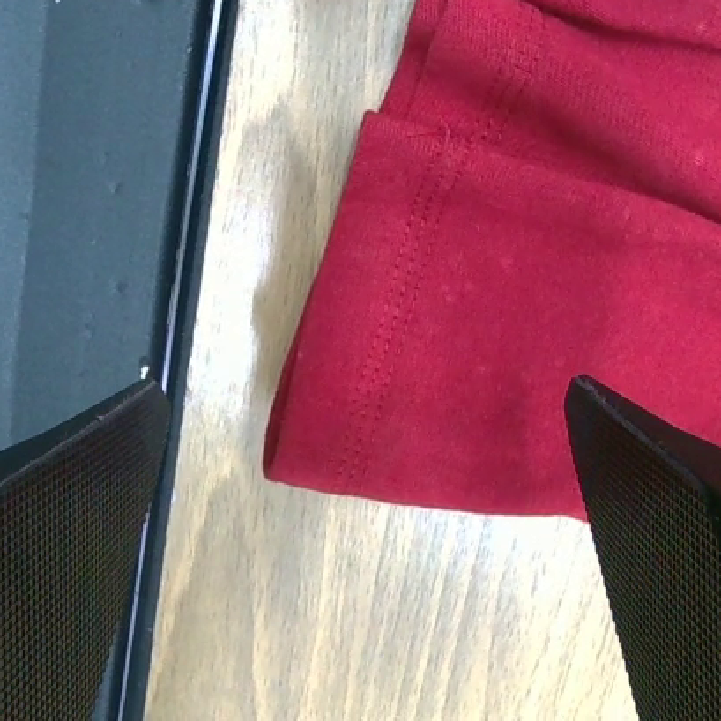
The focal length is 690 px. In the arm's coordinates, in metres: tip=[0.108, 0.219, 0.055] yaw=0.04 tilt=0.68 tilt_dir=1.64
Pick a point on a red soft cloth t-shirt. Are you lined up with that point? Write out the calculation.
Red soft cloth t-shirt: pixel (649, 170)
Where the gripper would land if it went straight down: (369, 351)
Offset right in the image ≈ 0.071 m
Offset up in the image ≈ 0.046 m
Image right, in the arm's axes = (cos(yaw), sin(yaw)) = (cos(0.04), sin(0.04)) = (0.999, 0.040)
Image up, in the arm's axes = (-sin(yaw), cos(yaw)) = (-0.040, 0.999)
Move = offset right × image right + offset up × image up = 0.071 × (0.999, 0.040) + 0.046 × (-0.040, 0.999) = (0.069, 0.049) m
Goal = tip + move = (0.108, 0.219) + (0.069, 0.049) = (0.177, 0.268) m
Length of the move = √(0.069² + 0.049²) = 0.085 m
Lined up (within 0.02 m)? 0.085 ≥ 0.02, so no
